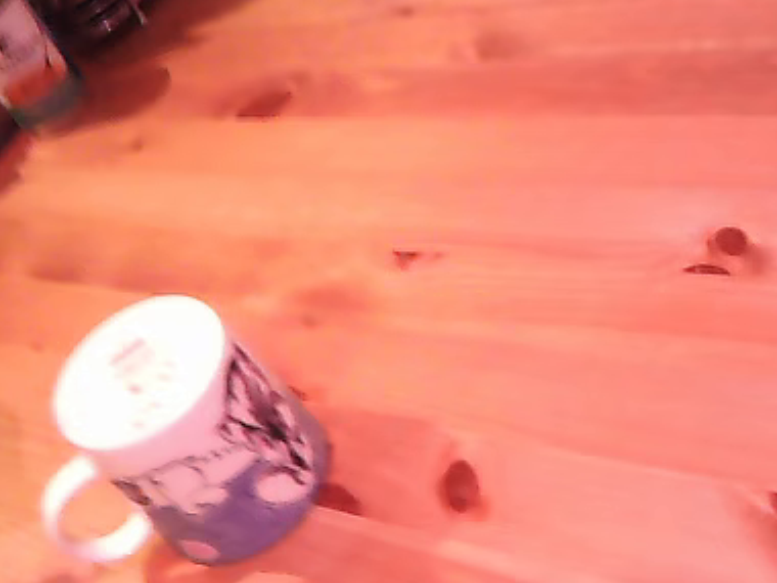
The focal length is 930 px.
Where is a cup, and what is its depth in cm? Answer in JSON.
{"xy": [168, 408], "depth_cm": 33.2}
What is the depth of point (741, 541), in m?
0.315
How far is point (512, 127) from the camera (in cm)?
48.3
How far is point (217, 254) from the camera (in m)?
0.513
